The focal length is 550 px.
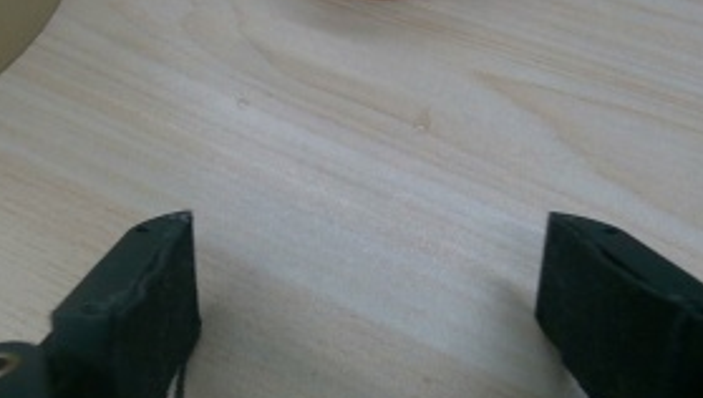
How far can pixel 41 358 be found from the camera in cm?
5.8

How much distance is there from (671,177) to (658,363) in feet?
0.243

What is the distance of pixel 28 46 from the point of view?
14.1 cm

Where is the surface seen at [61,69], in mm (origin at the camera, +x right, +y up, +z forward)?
(-75, 34, 138)

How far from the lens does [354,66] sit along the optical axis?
5.55 inches

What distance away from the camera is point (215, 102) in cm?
13.4

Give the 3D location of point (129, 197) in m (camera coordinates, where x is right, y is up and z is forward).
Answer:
(-0.049, 0.000, 0.119)

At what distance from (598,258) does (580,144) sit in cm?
6.0

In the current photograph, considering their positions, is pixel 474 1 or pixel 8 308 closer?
pixel 8 308

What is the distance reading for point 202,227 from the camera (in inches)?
4.57

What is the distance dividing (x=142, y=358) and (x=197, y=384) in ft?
0.117

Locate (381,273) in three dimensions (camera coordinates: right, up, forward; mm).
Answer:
(6, -15, 112)

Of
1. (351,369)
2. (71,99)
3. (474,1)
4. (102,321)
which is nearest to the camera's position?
(102,321)

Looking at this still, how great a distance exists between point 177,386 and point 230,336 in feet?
0.043

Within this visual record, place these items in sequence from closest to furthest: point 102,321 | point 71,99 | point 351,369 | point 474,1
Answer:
1. point 102,321
2. point 351,369
3. point 71,99
4. point 474,1

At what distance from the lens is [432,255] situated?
115mm

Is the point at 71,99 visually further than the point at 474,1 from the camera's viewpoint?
No

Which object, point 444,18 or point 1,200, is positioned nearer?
point 1,200

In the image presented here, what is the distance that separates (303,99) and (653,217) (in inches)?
3.28

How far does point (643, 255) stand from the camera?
0.077 meters

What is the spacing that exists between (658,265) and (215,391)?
7.5 cm

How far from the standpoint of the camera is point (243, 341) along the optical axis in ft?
0.342

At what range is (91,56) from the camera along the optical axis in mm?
140
